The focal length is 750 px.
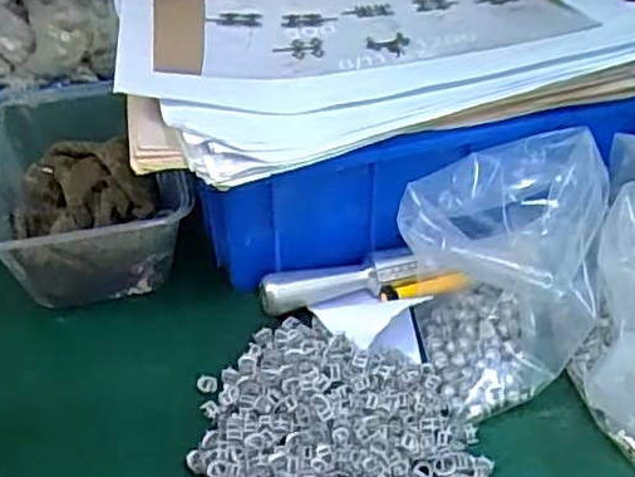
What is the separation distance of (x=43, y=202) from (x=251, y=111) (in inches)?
6.41

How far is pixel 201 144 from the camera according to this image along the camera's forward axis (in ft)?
1.151

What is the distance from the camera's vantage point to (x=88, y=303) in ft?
1.380

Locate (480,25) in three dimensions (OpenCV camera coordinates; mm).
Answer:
(97, -128, 454)

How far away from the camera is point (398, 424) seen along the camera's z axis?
1.093 ft

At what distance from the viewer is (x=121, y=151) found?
456 millimetres

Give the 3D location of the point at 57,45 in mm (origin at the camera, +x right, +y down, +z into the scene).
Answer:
(-854, -632, 2490)

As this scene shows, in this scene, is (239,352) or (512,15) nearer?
(239,352)

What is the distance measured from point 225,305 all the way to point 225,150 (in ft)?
0.332

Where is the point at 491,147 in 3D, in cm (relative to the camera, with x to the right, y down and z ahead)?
(9.0, -4.7, 39.1)

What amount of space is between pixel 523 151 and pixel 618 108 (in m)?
0.064

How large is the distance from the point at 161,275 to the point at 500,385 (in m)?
0.196

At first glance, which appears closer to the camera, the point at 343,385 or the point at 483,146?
the point at 343,385

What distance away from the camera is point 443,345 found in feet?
1.234

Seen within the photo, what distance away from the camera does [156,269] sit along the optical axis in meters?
0.424

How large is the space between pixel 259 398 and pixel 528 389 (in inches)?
4.95

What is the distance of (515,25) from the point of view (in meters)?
0.438

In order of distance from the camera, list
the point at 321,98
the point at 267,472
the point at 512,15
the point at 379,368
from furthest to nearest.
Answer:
the point at 512,15 > the point at 321,98 > the point at 379,368 > the point at 267,472

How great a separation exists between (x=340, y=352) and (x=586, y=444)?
0.395ft

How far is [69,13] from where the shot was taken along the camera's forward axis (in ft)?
8.997

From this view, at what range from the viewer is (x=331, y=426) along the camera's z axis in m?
0.328

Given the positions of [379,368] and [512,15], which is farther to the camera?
[512,15]

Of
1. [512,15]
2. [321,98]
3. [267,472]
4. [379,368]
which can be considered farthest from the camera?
[512,15]
